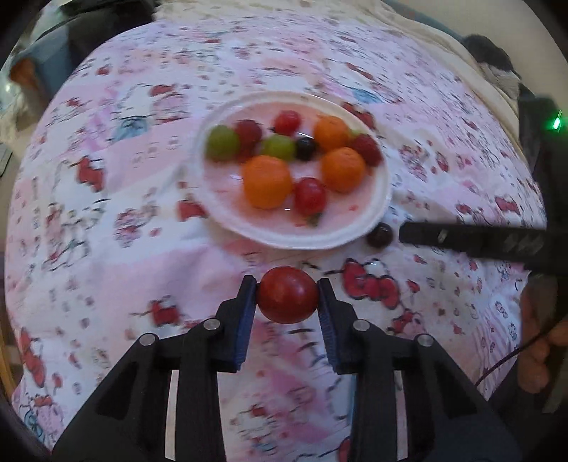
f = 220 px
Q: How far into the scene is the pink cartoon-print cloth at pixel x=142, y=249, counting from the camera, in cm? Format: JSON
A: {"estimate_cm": 14.0}
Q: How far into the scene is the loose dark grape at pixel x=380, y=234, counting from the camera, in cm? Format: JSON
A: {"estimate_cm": 18.0}
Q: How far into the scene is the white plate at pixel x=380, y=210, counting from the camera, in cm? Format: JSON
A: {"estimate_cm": 17.7}
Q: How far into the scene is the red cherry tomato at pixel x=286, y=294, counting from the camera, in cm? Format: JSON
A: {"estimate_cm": 10.3}
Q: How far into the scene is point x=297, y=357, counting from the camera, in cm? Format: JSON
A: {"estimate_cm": 13.2}
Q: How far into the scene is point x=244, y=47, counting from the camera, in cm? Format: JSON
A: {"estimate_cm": 30.6}
